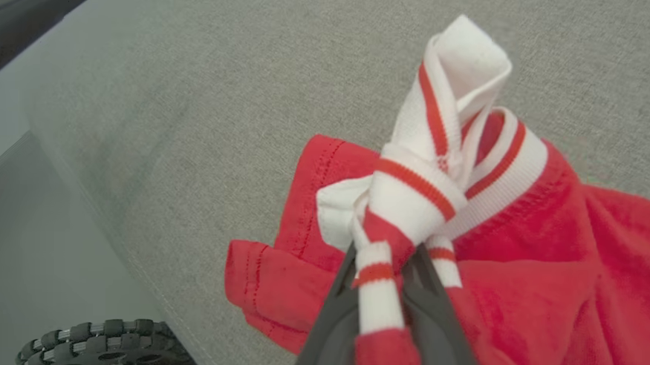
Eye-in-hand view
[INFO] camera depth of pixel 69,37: 41.5 centimeters
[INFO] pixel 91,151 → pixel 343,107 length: 20.0 centimeters
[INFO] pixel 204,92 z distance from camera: 29.0 centimeters
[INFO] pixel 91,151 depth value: 30.1 centimeters
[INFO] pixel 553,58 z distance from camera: 19.7 centimeters
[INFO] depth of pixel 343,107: 23.5 centimeters
